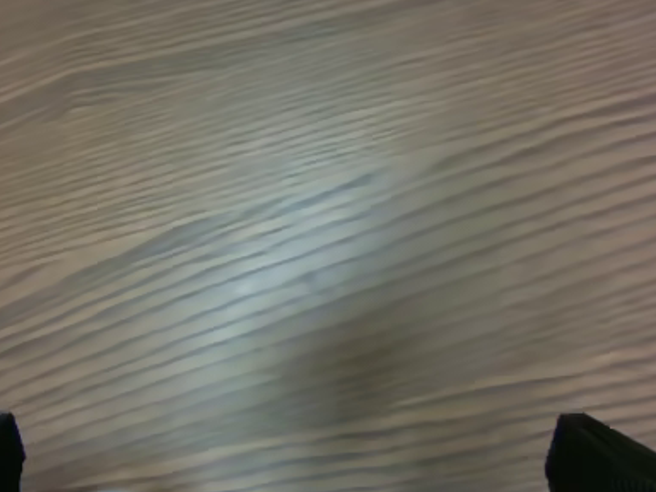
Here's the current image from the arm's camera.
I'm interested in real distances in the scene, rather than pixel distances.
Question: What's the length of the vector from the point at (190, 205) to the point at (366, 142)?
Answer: about 101 mm

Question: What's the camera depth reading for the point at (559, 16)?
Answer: about 304 mm

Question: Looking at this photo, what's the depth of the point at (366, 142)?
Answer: about 301 mm

